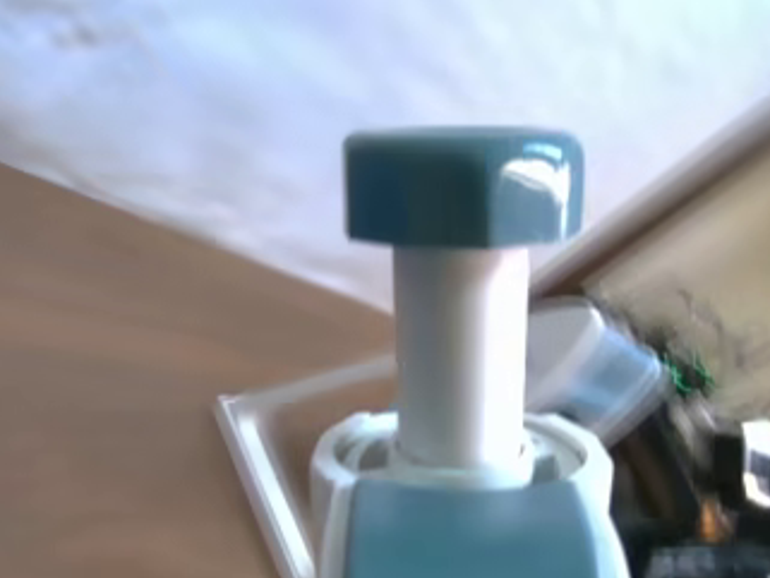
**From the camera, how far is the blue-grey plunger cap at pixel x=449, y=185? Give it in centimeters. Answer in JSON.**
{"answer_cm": 6.7}

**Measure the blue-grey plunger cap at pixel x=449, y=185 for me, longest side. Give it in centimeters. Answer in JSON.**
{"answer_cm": 2.1}

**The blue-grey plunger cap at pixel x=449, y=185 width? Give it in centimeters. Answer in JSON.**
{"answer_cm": 1.0}

